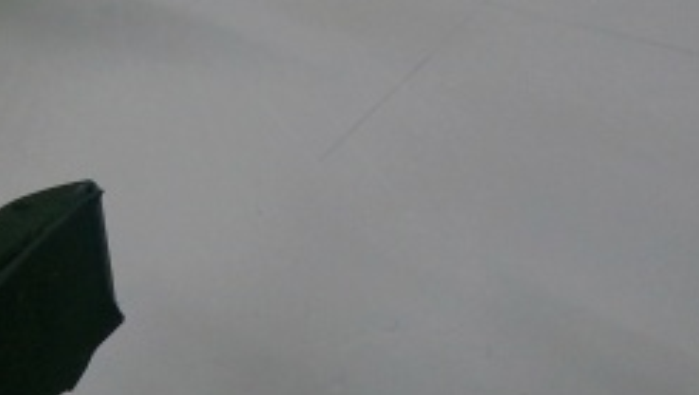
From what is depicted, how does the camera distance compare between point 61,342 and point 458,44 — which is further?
point 458,44

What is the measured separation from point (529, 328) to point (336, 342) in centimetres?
4.9

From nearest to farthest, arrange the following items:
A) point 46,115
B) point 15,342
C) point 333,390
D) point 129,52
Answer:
point 15,342
point 333,390
point 46,115
point 129,52

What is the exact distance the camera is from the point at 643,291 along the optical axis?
0.163 m

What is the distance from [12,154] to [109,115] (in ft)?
0.115

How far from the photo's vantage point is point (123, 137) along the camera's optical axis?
0.216 m

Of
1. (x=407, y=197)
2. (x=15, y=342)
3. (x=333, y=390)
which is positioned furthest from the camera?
(x=407, y=197)

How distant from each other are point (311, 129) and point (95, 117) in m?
0.079

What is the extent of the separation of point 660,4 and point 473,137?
143 millimetres

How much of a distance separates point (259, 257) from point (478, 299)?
0.061 meters

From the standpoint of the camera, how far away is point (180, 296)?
0.541 ft

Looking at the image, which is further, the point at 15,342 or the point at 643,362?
the point at 643,362

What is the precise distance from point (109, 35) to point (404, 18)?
131mm

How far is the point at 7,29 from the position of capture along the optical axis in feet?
0.903

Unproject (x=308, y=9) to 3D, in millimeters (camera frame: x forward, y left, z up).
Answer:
(285, 19, 87)

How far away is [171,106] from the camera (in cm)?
22.9

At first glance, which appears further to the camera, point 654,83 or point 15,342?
point 654,83

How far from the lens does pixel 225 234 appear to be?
0.181 m

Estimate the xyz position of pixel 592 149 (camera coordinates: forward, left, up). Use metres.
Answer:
(0.207, -0.082, 0.016)

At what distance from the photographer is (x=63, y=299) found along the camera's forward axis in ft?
0.259

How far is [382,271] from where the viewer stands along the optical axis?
170 millimetres

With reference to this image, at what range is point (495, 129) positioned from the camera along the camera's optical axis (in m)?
0.216

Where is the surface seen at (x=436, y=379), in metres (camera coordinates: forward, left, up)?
(0.145, -0.020, -0.043)
